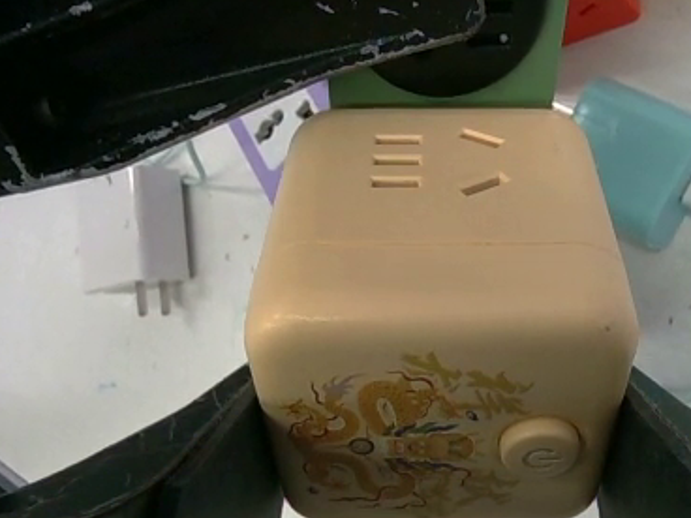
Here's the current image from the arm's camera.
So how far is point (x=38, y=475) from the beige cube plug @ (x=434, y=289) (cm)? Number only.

43.0

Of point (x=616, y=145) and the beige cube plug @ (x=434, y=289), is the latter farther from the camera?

no

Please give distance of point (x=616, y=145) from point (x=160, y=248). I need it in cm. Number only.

22.7

